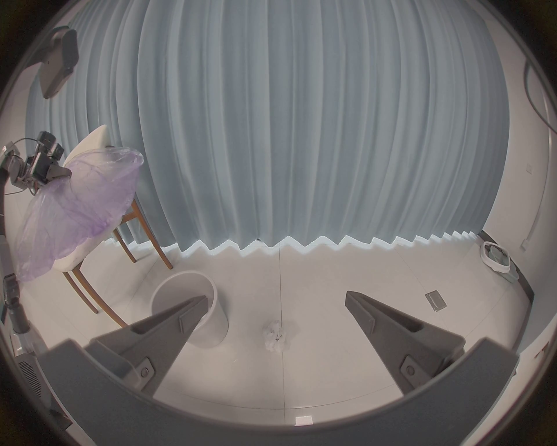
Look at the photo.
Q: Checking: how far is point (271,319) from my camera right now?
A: 54.7 centimetres.
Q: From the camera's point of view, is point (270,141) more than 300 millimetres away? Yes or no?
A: Yes.
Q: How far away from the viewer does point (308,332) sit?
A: 49.5 centimetres.
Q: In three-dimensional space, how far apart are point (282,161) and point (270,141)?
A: 12.4 centimetres.
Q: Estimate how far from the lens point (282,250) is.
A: 88.2 centimetres.
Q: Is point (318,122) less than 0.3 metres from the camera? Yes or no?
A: No.
